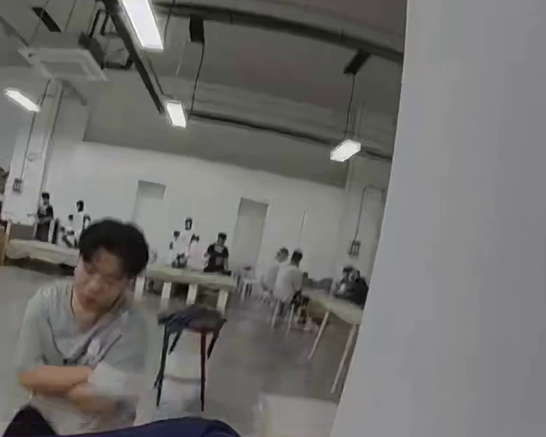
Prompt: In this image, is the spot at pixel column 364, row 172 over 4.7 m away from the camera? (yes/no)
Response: yes

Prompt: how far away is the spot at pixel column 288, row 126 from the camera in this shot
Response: 8.55 m

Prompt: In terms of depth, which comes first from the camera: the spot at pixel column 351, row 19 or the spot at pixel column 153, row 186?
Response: the spot at pixel column 351, row 19

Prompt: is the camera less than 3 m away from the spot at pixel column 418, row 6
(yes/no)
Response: yes

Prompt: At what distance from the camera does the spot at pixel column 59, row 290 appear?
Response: 1.16 m

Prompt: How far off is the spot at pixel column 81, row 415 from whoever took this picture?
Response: 1.06 m

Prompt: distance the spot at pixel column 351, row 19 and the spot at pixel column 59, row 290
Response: 5.63 m

